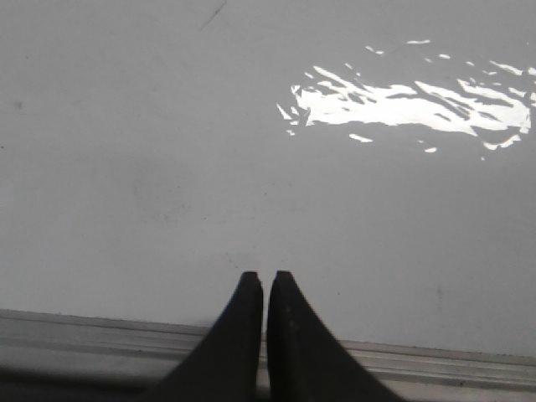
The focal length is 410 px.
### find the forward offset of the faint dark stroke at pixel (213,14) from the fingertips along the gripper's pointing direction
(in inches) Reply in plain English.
I'd say 3.8 inches.

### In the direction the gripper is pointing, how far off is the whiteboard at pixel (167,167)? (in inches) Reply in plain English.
Roughly 2.3 inches.

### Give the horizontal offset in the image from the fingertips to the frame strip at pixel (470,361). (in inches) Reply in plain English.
Maybe 2.9 inches right.

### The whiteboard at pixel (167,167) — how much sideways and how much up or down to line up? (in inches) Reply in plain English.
1.5 inches left and 0.8 inches up to line up with the whiteboard at pixel (167,167).

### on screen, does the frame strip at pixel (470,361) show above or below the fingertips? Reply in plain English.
The frame strip at pixel (470,361) appears below the fingertips in the image.

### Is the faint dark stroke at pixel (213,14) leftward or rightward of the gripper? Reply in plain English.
Easy: left.

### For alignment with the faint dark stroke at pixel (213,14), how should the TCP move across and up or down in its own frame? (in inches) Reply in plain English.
The in-plane displacement from the gripper axis to the faint dark stroke at pixel (213,14) amounts to 0.9 inches left and 3.1 inches up.

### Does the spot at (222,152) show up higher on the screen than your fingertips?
Yes.

